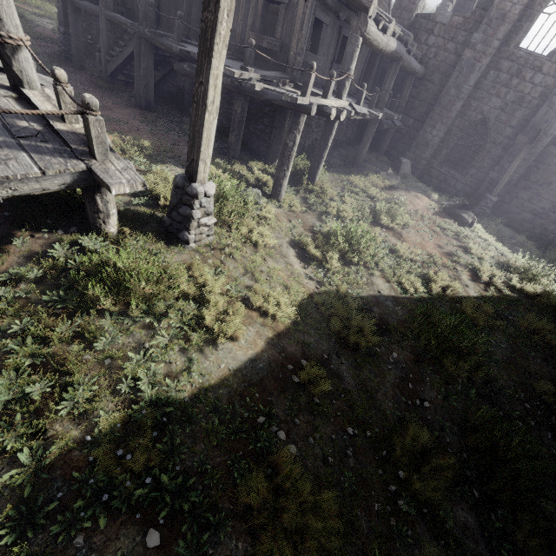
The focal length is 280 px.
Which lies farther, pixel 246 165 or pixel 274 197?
pixel 246 165

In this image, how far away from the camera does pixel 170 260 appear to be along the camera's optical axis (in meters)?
4.46

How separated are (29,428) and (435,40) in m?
22.2

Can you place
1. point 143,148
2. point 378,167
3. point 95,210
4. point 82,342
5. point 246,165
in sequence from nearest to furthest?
point 82,342, point 95,210, point 143,148, point 246,165, point 378,167

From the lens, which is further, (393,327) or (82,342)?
(393,327)

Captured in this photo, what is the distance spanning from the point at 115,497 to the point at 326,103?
9.46 m

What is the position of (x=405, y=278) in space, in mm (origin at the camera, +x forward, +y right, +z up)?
(7684, 3518, -12)

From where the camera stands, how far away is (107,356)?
3260 mm

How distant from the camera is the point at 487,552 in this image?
371 centimetres

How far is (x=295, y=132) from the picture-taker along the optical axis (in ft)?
26.3

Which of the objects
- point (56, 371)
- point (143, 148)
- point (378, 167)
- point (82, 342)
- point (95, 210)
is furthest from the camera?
point (378, 167)

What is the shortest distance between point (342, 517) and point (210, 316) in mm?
2867

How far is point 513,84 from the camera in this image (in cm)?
1438

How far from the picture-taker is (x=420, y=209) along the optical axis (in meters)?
11.8

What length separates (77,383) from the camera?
9.69ft

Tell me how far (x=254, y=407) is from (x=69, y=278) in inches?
121

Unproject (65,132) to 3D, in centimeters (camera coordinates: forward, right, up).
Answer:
(422, -323, 221)

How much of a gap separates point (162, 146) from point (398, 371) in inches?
340

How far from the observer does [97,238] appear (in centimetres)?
456

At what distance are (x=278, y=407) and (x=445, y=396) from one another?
3625 millimetres

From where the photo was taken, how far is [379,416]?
4641mm

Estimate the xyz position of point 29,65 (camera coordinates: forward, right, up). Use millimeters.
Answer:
(4574, -4095, 3495)

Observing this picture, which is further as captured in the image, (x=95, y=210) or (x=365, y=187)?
(x=365, y=187)
